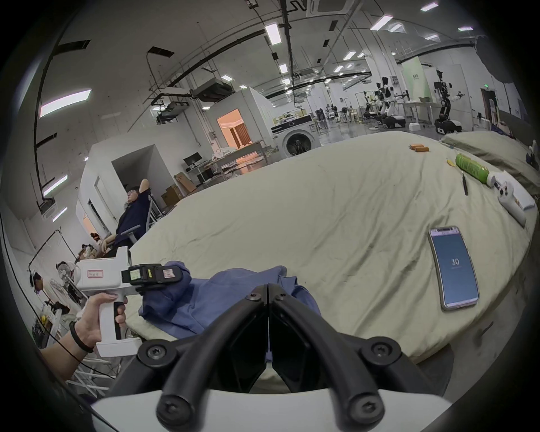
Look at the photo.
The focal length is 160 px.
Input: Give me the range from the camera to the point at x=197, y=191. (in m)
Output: 5.243
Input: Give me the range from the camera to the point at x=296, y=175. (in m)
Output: 0.702
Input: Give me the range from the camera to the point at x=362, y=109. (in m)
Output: 5.962
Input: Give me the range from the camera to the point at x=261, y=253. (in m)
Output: 0.356
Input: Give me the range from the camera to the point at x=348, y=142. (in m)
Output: 0.893
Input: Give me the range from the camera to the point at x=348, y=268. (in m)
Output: 0.234
